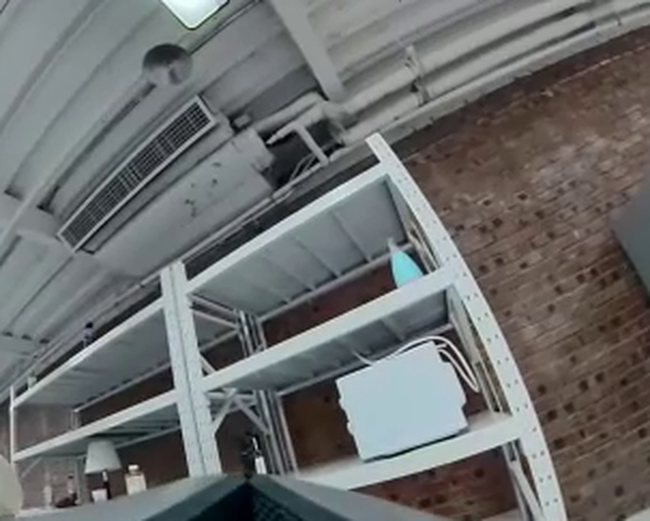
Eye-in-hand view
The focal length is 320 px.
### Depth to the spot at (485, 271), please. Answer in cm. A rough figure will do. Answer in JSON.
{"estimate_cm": 145}

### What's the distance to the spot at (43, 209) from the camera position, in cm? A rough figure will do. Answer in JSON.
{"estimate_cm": 159}

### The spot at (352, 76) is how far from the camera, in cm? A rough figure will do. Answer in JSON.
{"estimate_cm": 182}

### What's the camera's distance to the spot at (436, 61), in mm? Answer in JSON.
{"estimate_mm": 1473}

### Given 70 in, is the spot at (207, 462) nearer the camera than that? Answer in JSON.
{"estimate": true}

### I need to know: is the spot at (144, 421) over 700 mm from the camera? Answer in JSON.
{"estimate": true}

